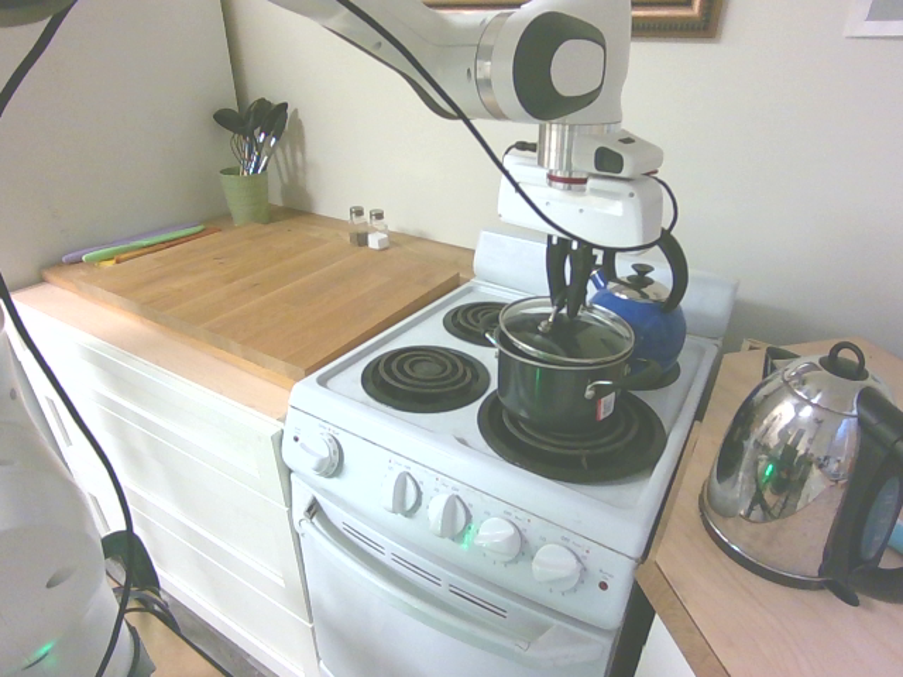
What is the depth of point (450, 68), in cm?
51.5
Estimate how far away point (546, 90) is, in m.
0.470
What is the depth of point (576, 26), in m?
0.465
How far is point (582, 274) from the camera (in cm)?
64.2
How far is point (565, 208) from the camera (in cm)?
61.1
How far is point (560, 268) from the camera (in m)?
0.651
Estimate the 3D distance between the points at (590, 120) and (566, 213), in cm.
10.3
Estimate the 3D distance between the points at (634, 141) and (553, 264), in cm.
16.1
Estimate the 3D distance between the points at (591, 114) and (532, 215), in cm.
13.6
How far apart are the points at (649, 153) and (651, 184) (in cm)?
2.9
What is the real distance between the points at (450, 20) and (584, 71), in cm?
14.0
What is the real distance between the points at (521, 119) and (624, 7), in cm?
14.3
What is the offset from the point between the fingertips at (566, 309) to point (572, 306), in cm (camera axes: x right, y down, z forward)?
0.4, -0.3, -1.5
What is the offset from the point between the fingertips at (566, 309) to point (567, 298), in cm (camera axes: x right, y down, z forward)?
-0.3, -1.2, -2.1
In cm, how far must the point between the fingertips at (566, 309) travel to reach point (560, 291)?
2.8
